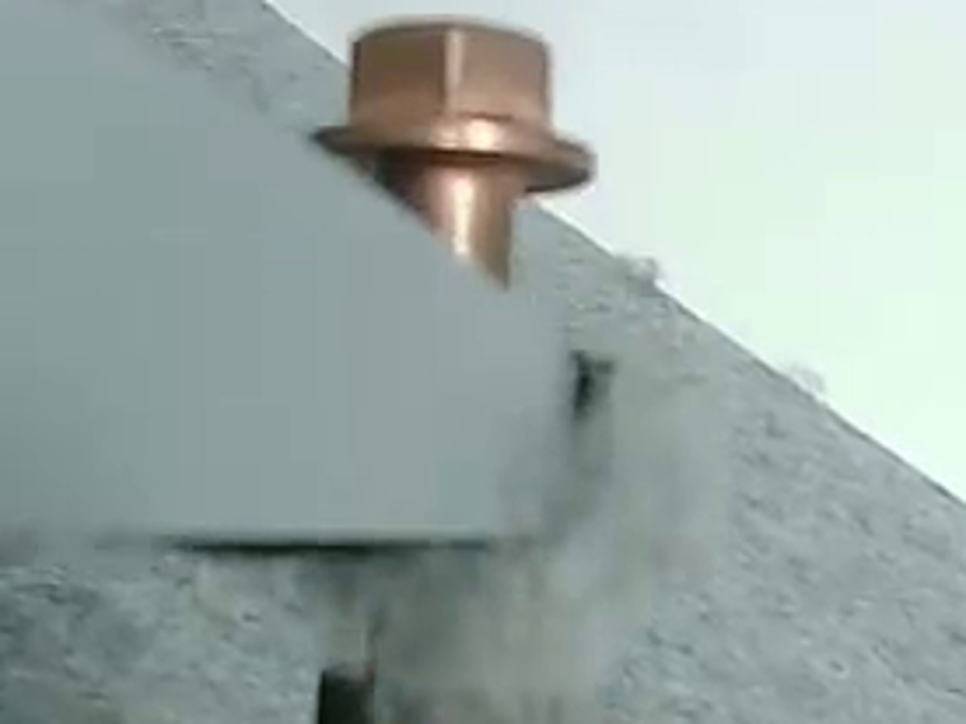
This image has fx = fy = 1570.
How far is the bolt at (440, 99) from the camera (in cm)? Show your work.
Real size ≈ 1.7 cm
Edge pixels: (361, 36), (556, 191)
Apparent size = √((556 − 361)² + (191 − 36)²) = 249 px
Distance from the camera = focal length × real size / apparent size = 1570 × 1.7 / 249 = 10.7 cm
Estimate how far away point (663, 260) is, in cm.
49.8
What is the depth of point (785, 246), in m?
0.475
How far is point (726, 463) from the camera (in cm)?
42.6
